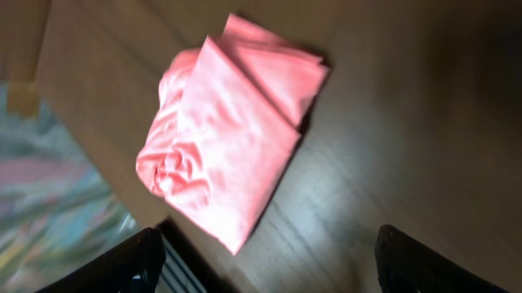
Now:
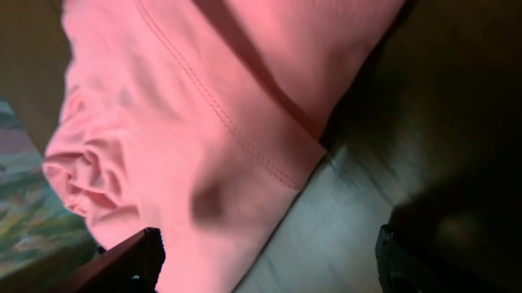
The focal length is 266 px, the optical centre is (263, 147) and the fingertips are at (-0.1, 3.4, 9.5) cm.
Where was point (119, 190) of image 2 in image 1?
[191, 171]
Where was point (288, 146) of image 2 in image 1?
[283, 136]
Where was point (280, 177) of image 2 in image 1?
[281, 149]
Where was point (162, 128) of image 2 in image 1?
[229, 132]
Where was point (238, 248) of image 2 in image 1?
[262, 187]
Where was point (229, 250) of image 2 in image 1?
[257, 190]
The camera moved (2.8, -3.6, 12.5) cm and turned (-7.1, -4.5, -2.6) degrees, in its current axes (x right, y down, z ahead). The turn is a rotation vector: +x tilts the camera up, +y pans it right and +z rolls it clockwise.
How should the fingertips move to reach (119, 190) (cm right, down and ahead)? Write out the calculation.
In image 1: (191, 171)
Lens distortion: small
Without the rotation = (191, 171) rotated by (7.1, 4.5, 2.6) degrees = (213, 135)
Parallax in x = 213 - 119 = 94 px
Pixels from centre = 213 - 263 = -50 px
Depth = (focal length · move right - pixels from centre · move ahead) / parallax = (266 · 2.8 - (-50) · 12.5) / 94 = (744.8 - (-625)) / 94 = 1369.8 / 94 = 14.6 cm
Right of the camera = (x - centre x) · depth / focal length = (119 - 263) · 14.6 / 266 = -7.9 cm
Down from the camera = (y - centre y) · depth / focal length = (190 - 147) · 14.6 / 266 = 2.4 cm
From the fingertips = (right, down, depth) - fingertips = (-7.9, 2.4, 14.6) - (-0.1, 3.4, 9.5) = (-7.8, -1.0, 5.1) cm
If I closed now, would that point be between the fingertips? no
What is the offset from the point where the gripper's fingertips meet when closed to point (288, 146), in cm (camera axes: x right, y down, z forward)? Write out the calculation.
In image 1: (283, 136)
Lens distortion: small
Without the rotation = (283, 136) rotated by (7.1, 4.5, 2.6) degrees = (306, 104)
Parallax in y = 104 - 146 = -42 px
Pixels from centre = 104 - 147 = -43 px
Depth = (focal length · move down - pixels from centre · move ahead) / parallax = (266 · (-3.6) - (-43) · 12.5) / (-42) = (-957.6 - (-537.5)) / (-42) = -420.1 / (-42) = 10.0 cm
Right of the camera = (x - centre x) · depth / focal length = (288 - 263) · 10.0 / 266 = 0.9 cm
Down from the camera = (y - centre y) · depth / focal length = (146 - 147) · 10.0 / 266 = 0.0 cm
From the fingertips = (right, down, depth) - fingertips = (0.9, 0.0, 10.0) - (-0.1, 3.4, 9.5) = (1.0, -3.4, 0.5) cm
If I closed now, would that point be between the fingertips? no
